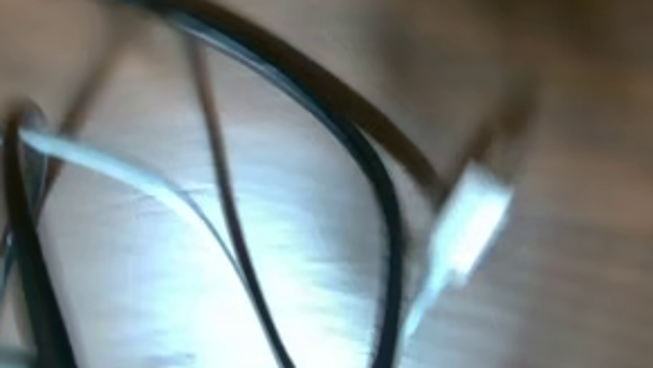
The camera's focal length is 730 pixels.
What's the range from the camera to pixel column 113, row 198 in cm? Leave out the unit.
16.3

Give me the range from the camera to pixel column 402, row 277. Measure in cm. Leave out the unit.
15.7

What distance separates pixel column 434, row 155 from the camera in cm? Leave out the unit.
14.8

